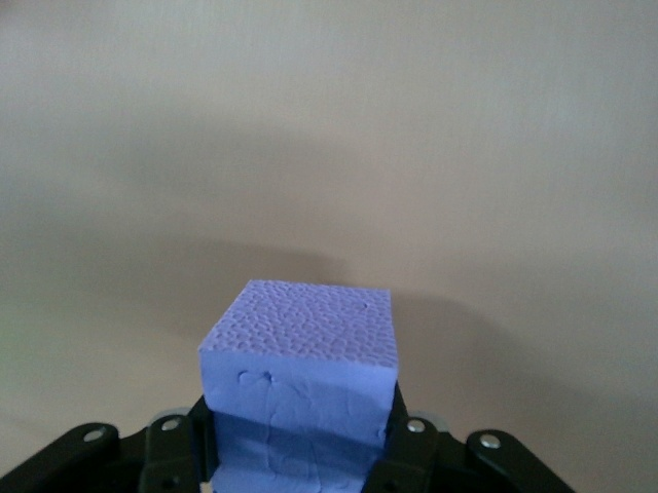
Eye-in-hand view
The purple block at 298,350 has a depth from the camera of 4 in.
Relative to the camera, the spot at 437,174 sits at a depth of 8 in.
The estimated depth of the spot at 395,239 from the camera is 8 in.
